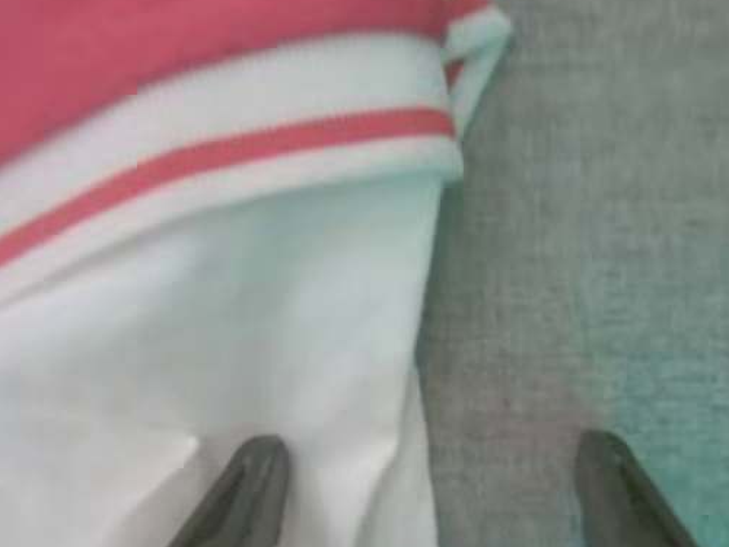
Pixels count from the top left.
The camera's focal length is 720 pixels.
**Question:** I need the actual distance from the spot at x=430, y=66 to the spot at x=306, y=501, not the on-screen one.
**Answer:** 62 millimeters

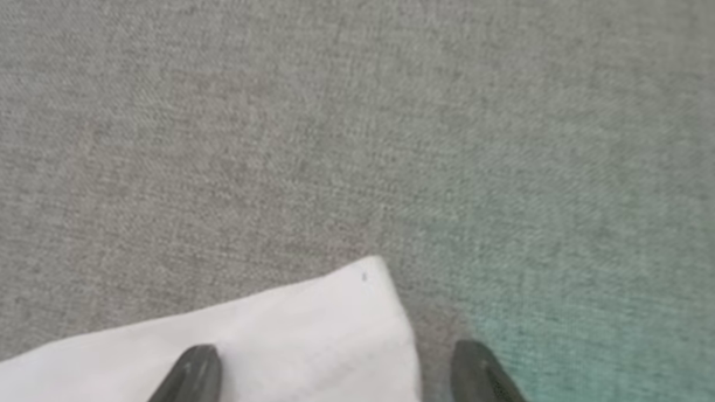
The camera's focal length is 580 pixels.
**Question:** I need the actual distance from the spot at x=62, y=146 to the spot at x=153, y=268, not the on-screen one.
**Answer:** 32 millimeters

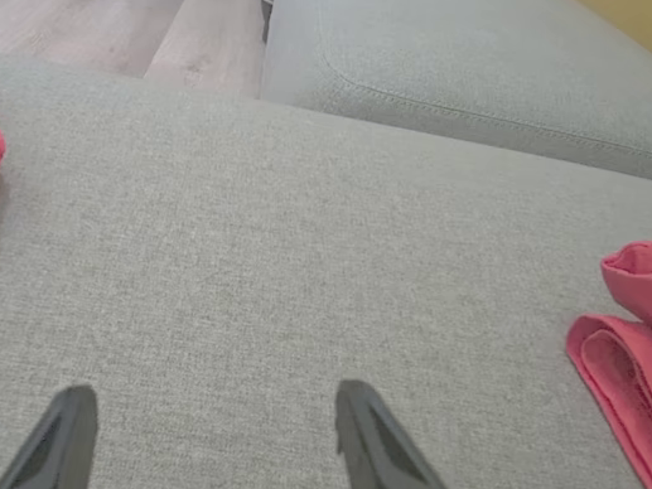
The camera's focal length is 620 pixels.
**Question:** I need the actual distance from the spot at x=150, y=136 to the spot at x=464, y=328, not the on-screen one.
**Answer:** 197 millimeters

